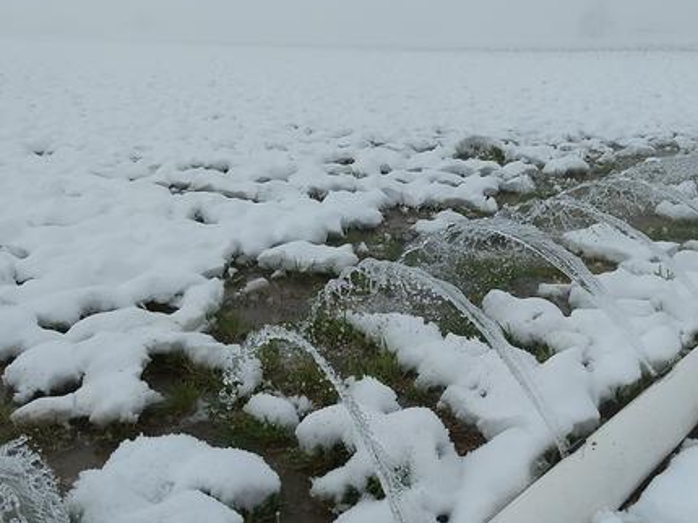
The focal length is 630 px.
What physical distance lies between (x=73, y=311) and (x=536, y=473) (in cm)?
283

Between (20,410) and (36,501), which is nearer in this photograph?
(36,501)

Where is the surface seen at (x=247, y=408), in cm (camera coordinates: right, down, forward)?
(-47, 69, 298)

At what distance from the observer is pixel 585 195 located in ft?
18.8

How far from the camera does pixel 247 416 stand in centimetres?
296

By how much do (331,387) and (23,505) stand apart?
142 centimetres

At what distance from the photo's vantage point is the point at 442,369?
315 centimetres

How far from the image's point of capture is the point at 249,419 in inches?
115

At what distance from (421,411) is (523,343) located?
3.17ft

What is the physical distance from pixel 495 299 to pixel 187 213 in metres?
2.91

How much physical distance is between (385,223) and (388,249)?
73 cm

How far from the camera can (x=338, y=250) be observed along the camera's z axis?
4.60 metres

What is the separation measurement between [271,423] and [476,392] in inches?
38.2

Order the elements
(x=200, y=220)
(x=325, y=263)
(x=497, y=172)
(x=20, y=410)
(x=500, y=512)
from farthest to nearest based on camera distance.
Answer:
1. (x=497, y=172)
2. (x=200, y=220)
3. (x=325, y=263)
4. (x=20, y=410)
5. (x=500, y=512)

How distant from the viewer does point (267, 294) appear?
4.22m

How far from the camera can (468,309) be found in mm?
2703

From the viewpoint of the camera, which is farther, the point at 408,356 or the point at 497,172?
the point at 497,172

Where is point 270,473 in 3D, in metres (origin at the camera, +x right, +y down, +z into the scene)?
(-0.31, 0.85, 2.51)

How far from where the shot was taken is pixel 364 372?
3.21 metres

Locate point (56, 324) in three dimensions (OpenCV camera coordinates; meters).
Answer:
(-1.67, 0.37, 3.80)

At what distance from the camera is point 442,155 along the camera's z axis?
24.8 feet

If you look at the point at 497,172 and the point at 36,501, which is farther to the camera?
the point at 497,172

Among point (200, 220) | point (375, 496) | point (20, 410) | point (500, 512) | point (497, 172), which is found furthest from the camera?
point (497, 172)
